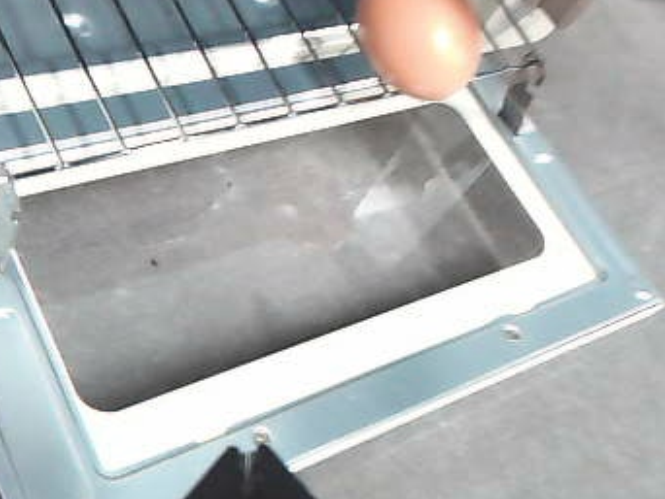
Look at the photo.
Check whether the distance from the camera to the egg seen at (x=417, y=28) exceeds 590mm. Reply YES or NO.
NO.
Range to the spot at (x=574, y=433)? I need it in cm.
40.6cm.
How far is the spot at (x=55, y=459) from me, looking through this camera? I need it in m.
0.274m.
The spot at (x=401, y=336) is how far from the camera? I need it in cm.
35.2cm.
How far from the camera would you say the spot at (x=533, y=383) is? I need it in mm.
412mm.
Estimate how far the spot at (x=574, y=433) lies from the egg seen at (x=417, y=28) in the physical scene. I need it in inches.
7.9in.
